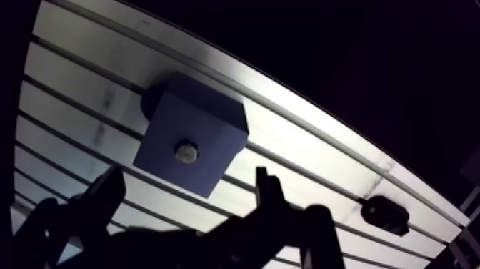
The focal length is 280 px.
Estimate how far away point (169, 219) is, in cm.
35.4
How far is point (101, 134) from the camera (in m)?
0.288
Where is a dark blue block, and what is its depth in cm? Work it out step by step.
Position in the image: (198, 116)
Edges: (153, 116), (233, 157)
Apparent size = sqrt((233 - 153)^2 + (157 - 116)^2) = 90 px
Actual size: about 7.3 cm
Depth = focal length * actual size / apparent size = 280 * 7.3 / 90 = 22.7 cm
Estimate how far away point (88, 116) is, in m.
0.277
